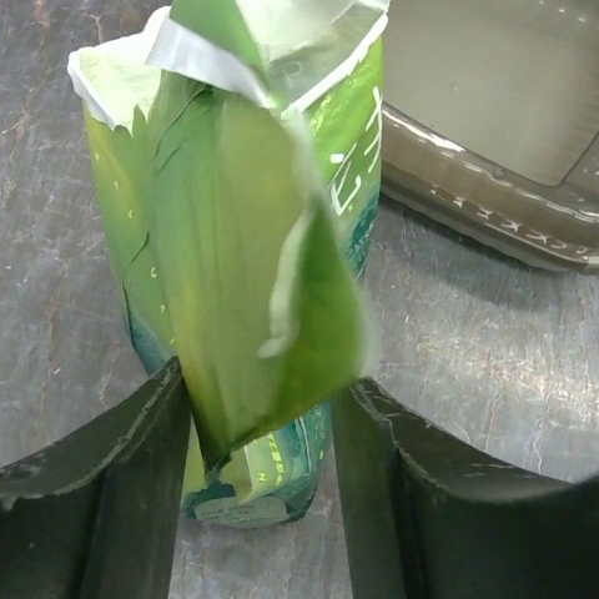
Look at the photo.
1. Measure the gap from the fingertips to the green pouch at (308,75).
102 millimetres.
